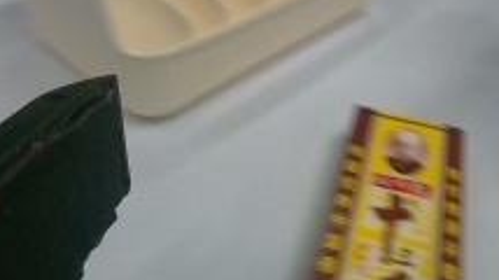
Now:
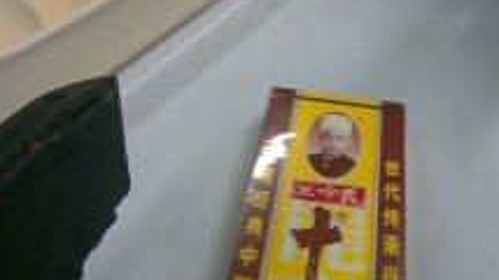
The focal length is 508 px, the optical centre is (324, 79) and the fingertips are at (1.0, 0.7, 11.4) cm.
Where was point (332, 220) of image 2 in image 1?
[404, 204]
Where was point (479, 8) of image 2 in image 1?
out of view
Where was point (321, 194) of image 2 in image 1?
[395, 185]
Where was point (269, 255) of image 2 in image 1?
[354, 222]
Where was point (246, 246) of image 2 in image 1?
[336, 213]
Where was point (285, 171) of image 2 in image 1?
[367, 165]
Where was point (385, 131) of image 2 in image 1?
[447, 147]
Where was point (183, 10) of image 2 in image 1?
[285, 41]
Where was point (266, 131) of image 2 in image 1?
[351, 136]
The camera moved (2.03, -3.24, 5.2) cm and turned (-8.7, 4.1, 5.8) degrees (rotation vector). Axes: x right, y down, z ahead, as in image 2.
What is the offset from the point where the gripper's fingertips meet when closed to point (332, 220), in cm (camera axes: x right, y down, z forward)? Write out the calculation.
Same point in image 1: (404, 204)
Lens distortion: small
Corrected for the turn = (404, 204) rotated by (8.7, -4.1, -5.8) degrees = (374, 117)
Disparity in y = 117 - 220 = -103 px
Pixels from centre = 117 - 79 = 38 px
Depth = (focal length * move down - pixels from centre * move ahead) / disparity = (508 * (-3.24) - 38 * 5.2) / (-103) = (-1645.92 - 197.6) / (-103) = -1843.52 / (-103) = 17.9 cm
Right of the camera = (x - centre x) * depth / focal length = (332 - 324) * 17.9 / 508 = 0.3 cm
Down from the camera = (y - centre y) * depth / focal length = (220 - 79) * 17.9 / 508 = 5.0 cm
Offset = (right, down, depth) - fingertips = (0.3, 5.0, 17.9) - (1.0, 0.7, 11.4) = (-0.7, 4.3, 6.5) cm
If I closed now, would that point be between the fingertips? no
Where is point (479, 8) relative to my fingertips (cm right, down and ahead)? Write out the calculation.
Same point in image 1: out of view, so can't triangulate
Depth by eye ~ 31.7 cm
Right of the camera = (x - centre x) * depth / focal length = (479 - 324) * 31.7 / 508 = 9.7 cm
Down from the camera = (y - centre y) * depth / focal length = (8 - 79) * 31.7 / 508 = -4.4 cm
Offset = (right, down, depth) - fingertips = (9.7, -4.4, 31.7) - (1.0, 0.7, 11.4) = (8.7, -5.1, 20.3) cm
If I closed now, would that point be between the fingertips? no
